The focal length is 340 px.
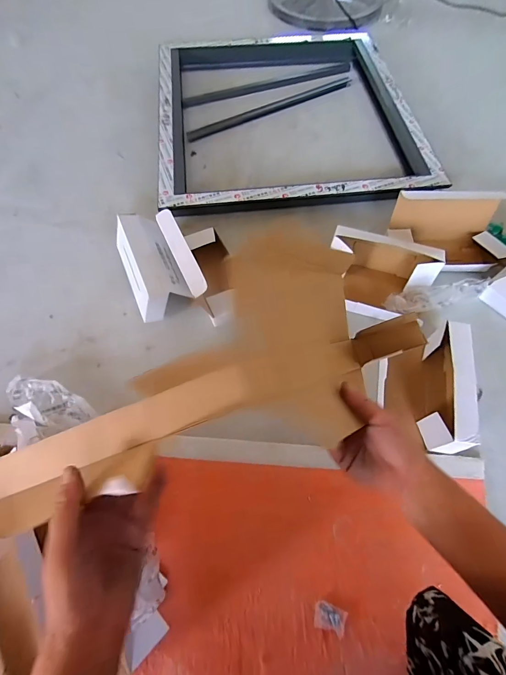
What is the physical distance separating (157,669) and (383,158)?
1175 mm

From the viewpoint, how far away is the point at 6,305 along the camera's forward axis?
71.5 centimetres

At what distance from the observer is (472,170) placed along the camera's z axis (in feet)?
3.443

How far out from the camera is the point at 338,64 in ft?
3.771

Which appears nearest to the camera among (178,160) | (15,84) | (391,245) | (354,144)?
(391,245)

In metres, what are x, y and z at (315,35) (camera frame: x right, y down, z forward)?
(0.242, -1.168, 1.313)

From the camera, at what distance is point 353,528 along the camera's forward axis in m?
0.533

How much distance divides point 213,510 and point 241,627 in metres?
0.155

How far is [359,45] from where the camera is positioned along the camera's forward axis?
112.6 cm

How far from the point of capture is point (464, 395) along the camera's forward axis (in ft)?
1.807

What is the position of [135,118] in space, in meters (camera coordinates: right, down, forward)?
(-0.334, -0.622, 0.964)

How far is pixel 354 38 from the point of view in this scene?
1.150 m

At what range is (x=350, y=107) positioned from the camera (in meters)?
1.057

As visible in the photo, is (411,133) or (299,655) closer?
(299,655)

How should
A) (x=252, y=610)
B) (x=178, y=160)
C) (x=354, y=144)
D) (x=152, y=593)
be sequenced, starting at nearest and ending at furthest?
(x=152, y=593) < (x=252, y=610) < (x=178, y=160) < (x=354, y=144)

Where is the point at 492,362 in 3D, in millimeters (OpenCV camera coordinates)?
(482, 50, 682)

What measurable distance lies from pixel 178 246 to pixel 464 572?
23.60 inches

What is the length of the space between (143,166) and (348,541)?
0.965 metres

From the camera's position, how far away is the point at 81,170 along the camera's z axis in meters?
0.919

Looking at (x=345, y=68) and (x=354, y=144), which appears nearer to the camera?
(x=354, y=144)

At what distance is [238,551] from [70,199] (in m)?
0.883

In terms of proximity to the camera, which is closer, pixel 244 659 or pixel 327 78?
pixel 244 659

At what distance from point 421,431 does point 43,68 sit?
1568 millimetres
